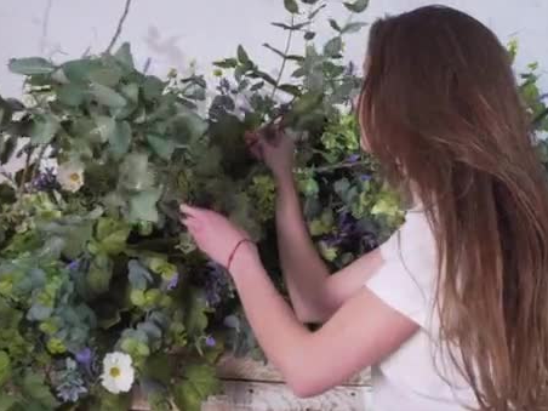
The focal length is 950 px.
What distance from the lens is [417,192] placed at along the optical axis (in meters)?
0.88

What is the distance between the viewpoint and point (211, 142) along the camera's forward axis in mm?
1008

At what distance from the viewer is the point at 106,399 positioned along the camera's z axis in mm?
972

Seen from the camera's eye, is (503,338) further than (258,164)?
No

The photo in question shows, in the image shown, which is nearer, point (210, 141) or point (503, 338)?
point (503, 338)

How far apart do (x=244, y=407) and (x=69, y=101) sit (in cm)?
38

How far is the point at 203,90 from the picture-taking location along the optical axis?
43.5 inches

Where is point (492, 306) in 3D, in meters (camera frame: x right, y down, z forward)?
(0.19, 0.09, 0.84)

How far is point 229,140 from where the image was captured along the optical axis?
1018 mm

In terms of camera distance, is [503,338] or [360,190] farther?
[360,190]

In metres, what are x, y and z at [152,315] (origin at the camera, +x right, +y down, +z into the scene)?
(-0.12, 0.11, 0.95)

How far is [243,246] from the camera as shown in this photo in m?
0.91

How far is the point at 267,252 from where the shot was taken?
1050 mm

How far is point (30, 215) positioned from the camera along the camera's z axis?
102 cm

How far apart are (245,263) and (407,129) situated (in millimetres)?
198

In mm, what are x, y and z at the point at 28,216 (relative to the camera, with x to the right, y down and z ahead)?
(-263, 12, 1030)

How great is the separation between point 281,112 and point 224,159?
0.11 meters

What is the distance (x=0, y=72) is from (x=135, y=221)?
0.54 m

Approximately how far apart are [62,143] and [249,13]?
489mm

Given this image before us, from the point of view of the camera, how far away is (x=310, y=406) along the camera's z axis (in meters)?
1.04

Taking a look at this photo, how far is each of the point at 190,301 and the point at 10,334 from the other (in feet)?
0.59
